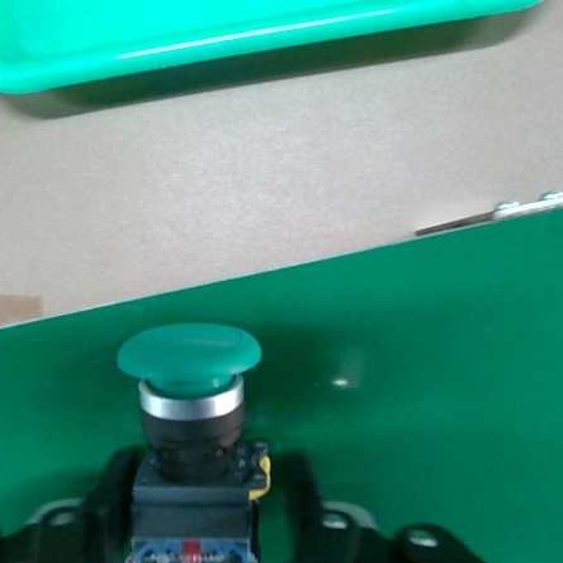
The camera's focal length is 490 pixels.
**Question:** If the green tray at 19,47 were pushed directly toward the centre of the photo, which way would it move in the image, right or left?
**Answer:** Right.

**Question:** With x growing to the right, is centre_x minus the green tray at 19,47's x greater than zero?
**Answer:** Yes.

